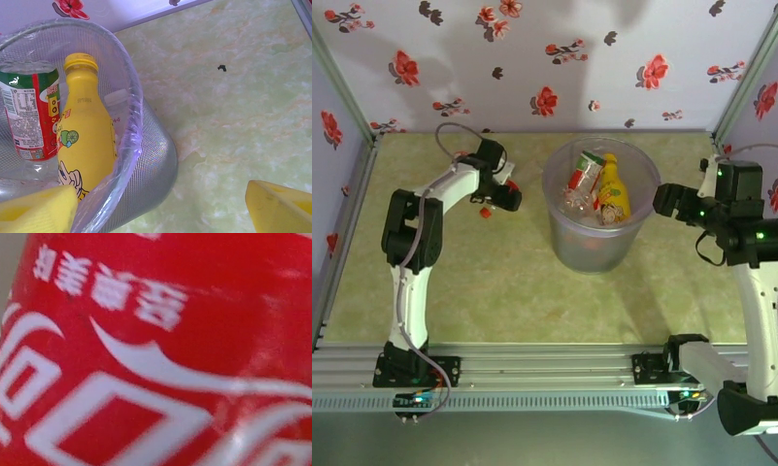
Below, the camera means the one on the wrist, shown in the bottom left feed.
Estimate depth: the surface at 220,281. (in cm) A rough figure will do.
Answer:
6
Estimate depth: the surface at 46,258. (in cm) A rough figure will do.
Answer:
7
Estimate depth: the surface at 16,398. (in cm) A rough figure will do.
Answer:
7
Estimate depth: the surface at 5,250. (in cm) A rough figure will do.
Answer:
10
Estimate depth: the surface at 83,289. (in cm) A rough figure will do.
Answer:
6
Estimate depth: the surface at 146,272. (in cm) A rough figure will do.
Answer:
6
